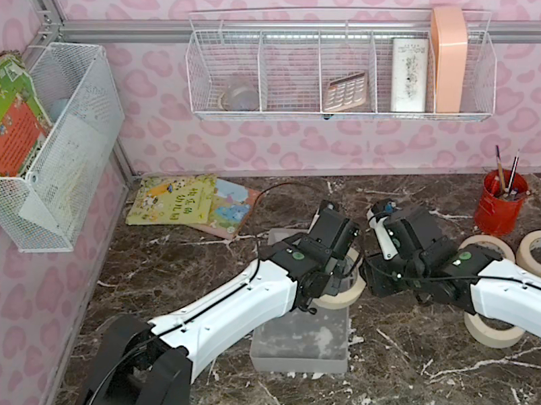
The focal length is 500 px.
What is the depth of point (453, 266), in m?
0.641
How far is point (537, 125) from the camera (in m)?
1.178
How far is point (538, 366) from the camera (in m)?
0.920
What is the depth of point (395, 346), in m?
0.946
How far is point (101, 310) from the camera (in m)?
1.002
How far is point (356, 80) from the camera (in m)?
0.987
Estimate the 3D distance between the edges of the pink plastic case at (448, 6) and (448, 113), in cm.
18.3
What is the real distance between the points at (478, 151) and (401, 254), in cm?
62.1
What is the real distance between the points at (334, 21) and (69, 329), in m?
0.816
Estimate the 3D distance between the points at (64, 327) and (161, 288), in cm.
20.8
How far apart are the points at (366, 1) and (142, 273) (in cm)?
71.4
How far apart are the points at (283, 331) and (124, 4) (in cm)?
68.8
